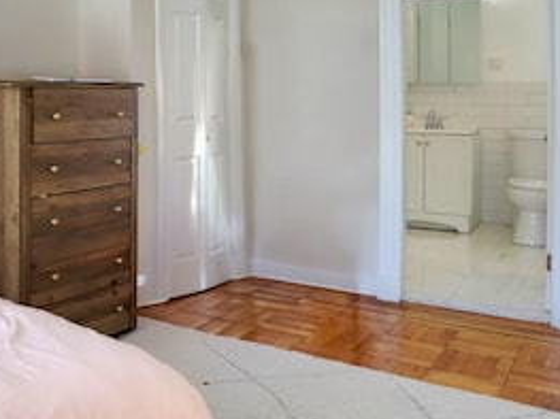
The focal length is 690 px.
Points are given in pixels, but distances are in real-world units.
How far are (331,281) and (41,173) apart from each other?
221 cm

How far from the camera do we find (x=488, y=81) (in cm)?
618

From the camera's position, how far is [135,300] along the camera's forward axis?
320 centimetres

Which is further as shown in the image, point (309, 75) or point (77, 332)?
point (309, 75)

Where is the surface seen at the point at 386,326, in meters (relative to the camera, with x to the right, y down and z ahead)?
(0.48, 0.55, 3.69)

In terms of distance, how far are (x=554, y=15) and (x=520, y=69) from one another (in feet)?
8.11

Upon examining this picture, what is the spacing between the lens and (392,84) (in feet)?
13.1

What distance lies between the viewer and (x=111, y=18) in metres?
3.29

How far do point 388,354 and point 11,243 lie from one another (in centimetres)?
170

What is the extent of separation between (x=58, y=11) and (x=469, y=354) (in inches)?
96.6

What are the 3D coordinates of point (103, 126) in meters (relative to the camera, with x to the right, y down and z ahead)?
(-0.75, -0.35, 2.87)

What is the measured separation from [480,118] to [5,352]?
215 inches

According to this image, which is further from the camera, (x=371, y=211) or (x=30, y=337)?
(x=371, y=211)

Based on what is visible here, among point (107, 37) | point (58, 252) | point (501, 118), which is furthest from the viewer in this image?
point (501, 118)

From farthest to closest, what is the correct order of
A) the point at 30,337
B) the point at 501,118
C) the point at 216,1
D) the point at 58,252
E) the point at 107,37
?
1. the point at 501,118
2. the point at 216,1
3. the point at 107,37
4. the point at 58,252
5. the point at 30,337

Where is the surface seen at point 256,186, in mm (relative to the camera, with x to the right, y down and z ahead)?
(-165, -155, 4476)

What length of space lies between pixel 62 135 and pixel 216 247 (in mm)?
1695

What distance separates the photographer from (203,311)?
12.1ft

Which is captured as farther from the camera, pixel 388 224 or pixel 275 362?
pixel 388 224

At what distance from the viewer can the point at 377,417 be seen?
264 centimetres

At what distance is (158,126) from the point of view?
356cm

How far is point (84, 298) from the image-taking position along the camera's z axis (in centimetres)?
288

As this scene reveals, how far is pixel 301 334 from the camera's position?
347cm
